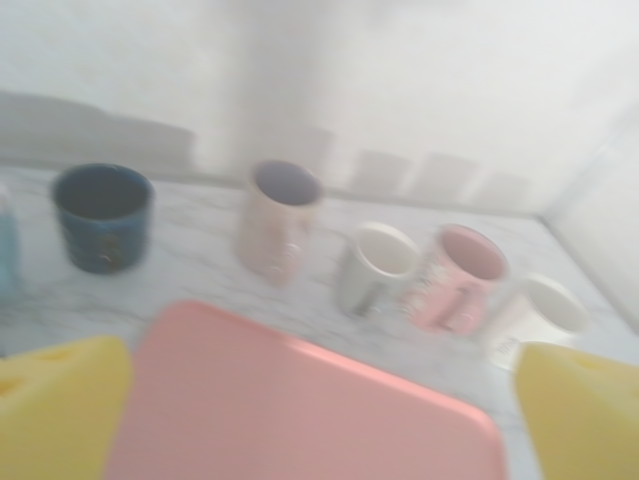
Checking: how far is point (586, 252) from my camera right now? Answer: 31.4in
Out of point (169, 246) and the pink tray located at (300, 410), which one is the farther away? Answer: point (169, 246)
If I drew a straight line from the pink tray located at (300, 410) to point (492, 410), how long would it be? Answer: 9.2in
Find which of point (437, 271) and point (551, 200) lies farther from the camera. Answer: point (551, 200)
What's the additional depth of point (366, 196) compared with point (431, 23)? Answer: 7.1in
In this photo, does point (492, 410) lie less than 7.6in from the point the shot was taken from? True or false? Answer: false
